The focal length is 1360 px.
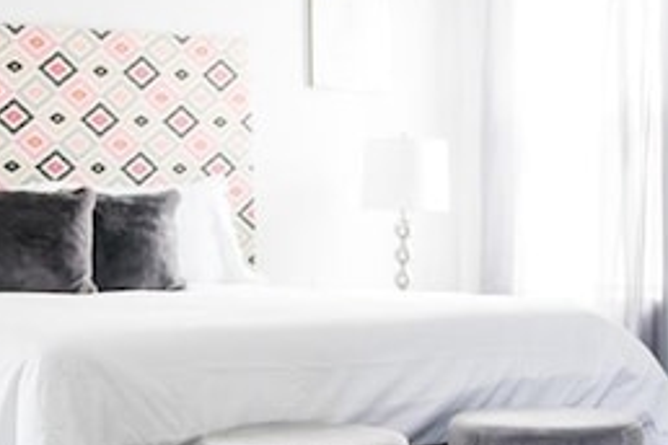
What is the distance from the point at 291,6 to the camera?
5609 millimetres

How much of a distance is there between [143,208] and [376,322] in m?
1.53

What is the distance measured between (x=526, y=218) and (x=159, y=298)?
2.13 meters

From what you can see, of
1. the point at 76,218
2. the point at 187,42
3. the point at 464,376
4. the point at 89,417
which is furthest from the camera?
the point at 187,42

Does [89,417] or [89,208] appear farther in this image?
[89,208]

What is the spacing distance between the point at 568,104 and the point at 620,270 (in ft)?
2.48

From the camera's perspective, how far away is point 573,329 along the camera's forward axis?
345 centimetres

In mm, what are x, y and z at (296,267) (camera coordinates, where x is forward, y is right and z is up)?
(5615, -156, -188)

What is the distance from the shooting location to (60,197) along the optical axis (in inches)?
171

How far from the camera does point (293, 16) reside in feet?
18.4

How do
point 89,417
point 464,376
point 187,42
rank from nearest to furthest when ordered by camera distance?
point 89,417 → point 464,376 → point 187,42

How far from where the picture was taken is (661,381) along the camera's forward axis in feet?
11.7

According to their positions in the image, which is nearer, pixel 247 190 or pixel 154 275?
pixel 154 275

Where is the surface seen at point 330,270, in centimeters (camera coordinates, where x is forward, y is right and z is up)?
(569, -2, -20)

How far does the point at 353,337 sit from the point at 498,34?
9.50 feet

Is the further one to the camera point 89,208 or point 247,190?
point 247,190

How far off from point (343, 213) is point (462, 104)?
774 mm

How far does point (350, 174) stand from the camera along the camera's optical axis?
5.77 metres

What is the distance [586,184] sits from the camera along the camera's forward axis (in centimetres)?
540

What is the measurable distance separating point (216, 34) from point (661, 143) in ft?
5.81

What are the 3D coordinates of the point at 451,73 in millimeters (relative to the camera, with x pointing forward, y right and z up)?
(6032, 514, 649)

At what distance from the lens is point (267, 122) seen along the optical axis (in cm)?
555

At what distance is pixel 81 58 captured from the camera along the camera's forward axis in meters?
5.10
